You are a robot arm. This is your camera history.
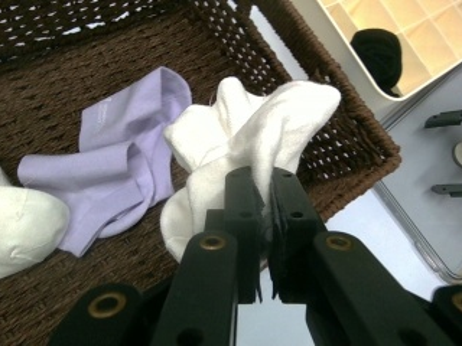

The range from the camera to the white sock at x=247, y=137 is 12.3 centimetres.
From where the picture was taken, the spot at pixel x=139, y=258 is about 26.8 centimetres away.
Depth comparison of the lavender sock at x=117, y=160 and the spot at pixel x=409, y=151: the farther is the spot at pixel x=409, y=151.
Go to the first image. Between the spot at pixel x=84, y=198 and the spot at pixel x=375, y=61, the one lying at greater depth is the spot at pixel x=375, y=61.
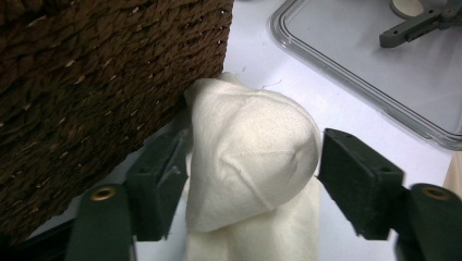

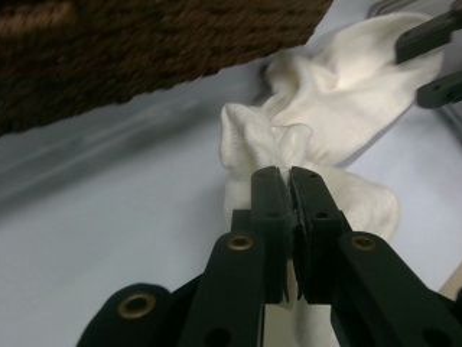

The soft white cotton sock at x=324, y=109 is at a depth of 18.1 centimetres.
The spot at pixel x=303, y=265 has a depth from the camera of 8.2 centimetres.
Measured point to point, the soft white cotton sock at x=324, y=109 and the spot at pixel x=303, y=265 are 12.3 centimetres apart.
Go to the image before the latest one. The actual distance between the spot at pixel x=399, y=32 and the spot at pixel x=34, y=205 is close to 28.1 centimetres.
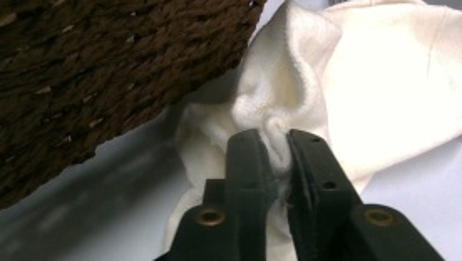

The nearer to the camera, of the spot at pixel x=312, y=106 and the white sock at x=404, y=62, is the spot at pixel x=312, y=106.
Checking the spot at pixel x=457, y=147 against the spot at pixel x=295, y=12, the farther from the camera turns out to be the spot at pixel x=457, y=147.
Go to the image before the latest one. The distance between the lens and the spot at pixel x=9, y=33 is 10.1 centimetres.
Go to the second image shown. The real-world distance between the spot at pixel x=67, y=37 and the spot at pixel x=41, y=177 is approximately 7.2 centimetres.
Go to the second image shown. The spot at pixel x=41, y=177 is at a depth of 10.5 centimetres.
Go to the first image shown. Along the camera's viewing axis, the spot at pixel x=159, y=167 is 28.3 centimetres out.
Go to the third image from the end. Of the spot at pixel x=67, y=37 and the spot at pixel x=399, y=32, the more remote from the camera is the spot at pixel x=399, y=32.
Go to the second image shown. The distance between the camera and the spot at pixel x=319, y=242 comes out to 14.6 centimetres.
